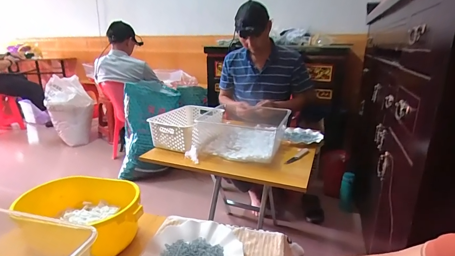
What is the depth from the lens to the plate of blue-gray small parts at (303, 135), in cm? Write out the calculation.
Edge pixels: (283, 133), (323, 138)
Real span across the view ≈ 18.1 cm
Span in pixels = √((323 - 283)² + (138 - 133)²) = 40 px
Focal length ≈ 270 px
Depth = focal length × real span / span in pixels = 270 × 18.1 / 40 = 122.2 cm
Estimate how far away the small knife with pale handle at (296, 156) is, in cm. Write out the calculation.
Edge pixels: (287, 164), (307, 148)
Real span across the view ≈ 9.7 cm
Span in pixels = √((307 - 287)² + (164 - 148)²) = 26 px
Depth = focal length × real span / span in pixels = 270 × 9.7 / 26 = 100.7 cm
